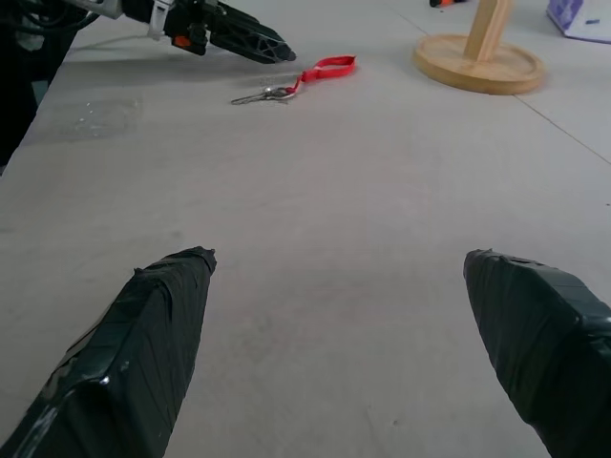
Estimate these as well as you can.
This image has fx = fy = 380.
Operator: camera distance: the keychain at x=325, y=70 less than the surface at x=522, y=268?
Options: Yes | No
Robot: No
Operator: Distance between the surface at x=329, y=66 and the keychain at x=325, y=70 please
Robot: 2.1 centimetres
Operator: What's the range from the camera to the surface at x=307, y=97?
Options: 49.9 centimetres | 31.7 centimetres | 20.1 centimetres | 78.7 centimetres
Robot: 31.7 centimetres
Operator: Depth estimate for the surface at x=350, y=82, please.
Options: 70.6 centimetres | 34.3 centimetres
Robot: 34.3 centimetres
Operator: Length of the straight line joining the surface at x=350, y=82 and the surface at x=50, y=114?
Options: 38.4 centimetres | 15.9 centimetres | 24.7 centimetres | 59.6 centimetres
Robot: 24.7 centimetres
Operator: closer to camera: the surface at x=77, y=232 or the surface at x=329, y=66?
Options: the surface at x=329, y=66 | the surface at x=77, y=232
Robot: the surface at x=77, y=232
